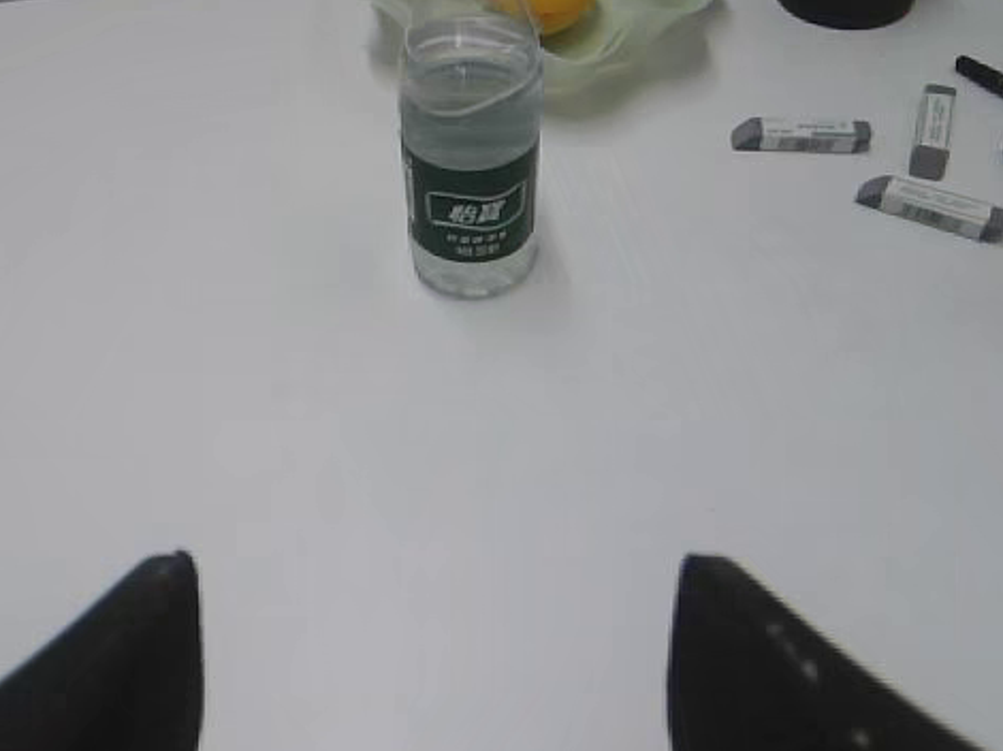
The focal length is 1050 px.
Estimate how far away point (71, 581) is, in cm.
39.7
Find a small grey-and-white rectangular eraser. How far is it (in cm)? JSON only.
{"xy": [765, 131], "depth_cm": 53.0}
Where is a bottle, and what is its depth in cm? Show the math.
Position in the image: (472, 45)
Endpoints: (400, 93), (540, 93)
Size in pixels = 540 - 400 = 140 px
Actual size ≈ 5.6 cm
Depth = focal length · actual size / size in pixels = 1050 · 5.6 / 140 = 42.0 cm
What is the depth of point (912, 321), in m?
0.455
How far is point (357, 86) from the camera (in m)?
0.597
